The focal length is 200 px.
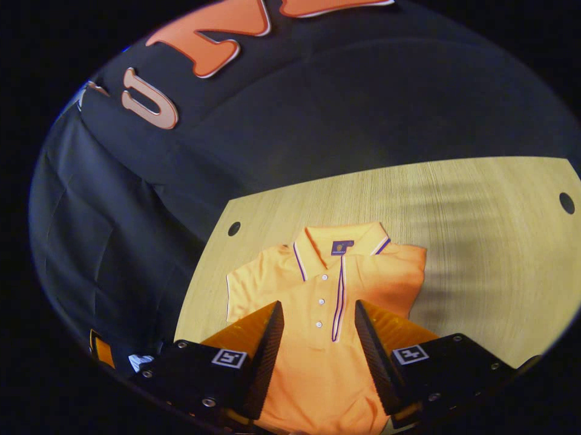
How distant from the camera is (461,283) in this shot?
15.8 cm

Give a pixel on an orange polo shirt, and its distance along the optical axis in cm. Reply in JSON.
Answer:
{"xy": [317, 362], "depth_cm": 18.8}

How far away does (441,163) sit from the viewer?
0.281 metres

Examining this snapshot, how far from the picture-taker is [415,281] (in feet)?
0.645

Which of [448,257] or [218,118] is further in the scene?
[218,118]

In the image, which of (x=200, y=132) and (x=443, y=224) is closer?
(x=443, y=224)

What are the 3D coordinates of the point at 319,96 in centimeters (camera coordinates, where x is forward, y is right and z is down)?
(25.4, 3.9, -22.2)

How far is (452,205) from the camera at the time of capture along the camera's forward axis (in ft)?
0.744

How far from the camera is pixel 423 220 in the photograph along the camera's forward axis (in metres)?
0.247

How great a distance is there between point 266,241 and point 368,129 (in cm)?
33.7

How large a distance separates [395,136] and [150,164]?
30.48 inches

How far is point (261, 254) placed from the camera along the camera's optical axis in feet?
1.274

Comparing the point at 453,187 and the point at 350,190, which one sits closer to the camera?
the point at 453,187

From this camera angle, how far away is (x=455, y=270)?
173 mm

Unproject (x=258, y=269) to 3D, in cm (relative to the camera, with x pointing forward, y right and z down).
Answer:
(37.8, -6.7, 11.9)

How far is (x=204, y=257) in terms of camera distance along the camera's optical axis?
22.66 inches

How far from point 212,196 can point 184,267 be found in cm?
41.3

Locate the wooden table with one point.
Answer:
(498, 241)

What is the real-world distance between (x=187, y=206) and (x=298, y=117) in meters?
0.655
